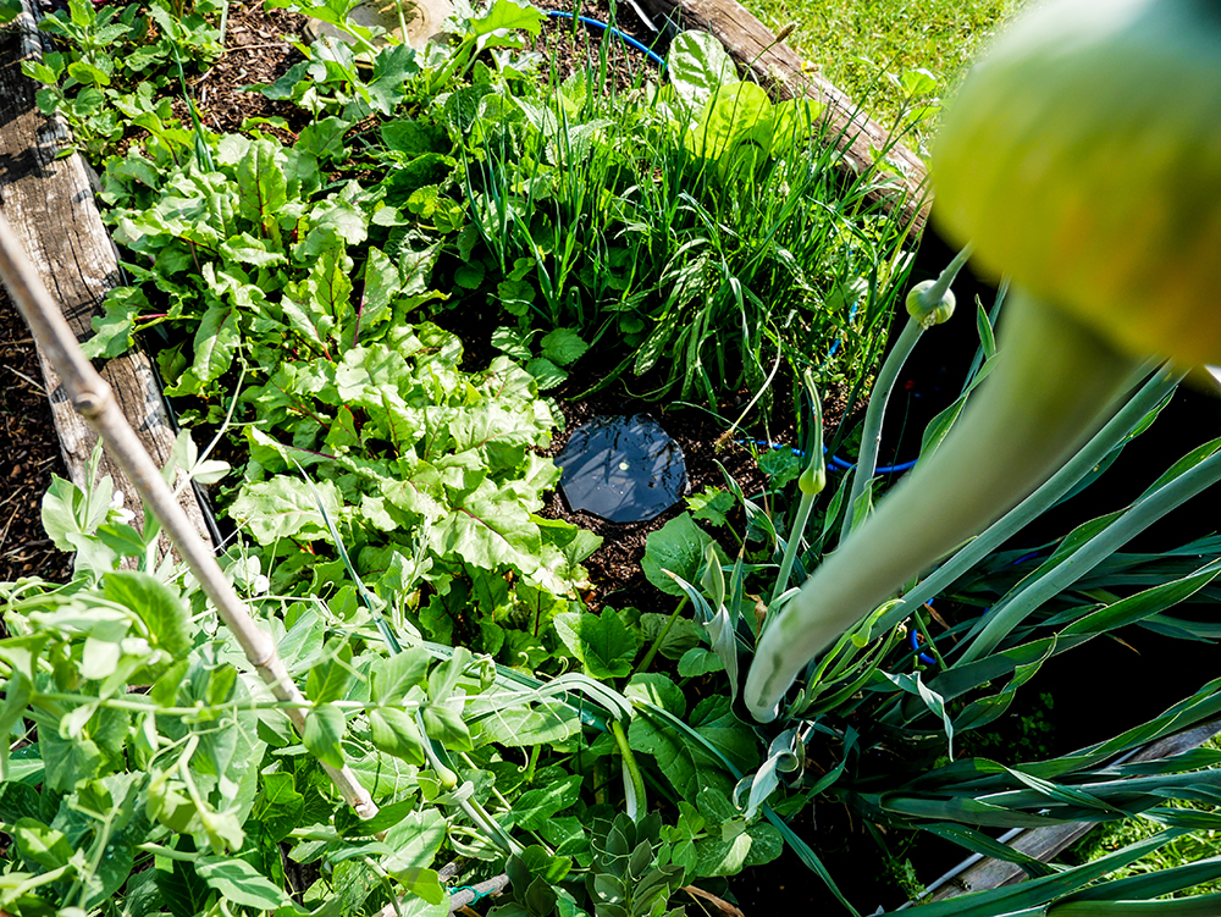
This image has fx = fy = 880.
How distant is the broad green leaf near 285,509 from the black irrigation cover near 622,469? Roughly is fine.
446 mm

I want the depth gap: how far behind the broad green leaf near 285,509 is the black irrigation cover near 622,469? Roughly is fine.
235 mm

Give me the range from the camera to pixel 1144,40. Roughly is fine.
261 mm

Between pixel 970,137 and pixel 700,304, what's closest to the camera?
pixel 970,137

